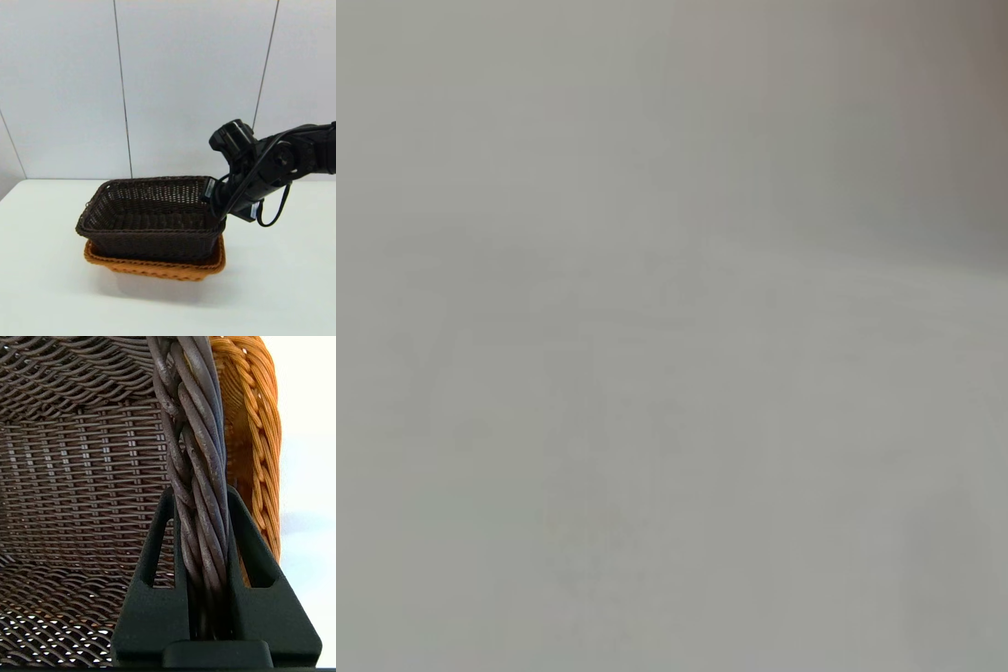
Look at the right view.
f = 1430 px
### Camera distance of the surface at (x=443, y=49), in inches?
Approximately 17.9 inches.

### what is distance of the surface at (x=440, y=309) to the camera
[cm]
It's 38.0 centimeters away.

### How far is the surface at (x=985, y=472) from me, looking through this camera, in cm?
That's 37.0 centimeters.

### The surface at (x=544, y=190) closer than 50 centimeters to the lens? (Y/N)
Y.

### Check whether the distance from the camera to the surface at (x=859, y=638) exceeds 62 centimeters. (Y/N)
N.

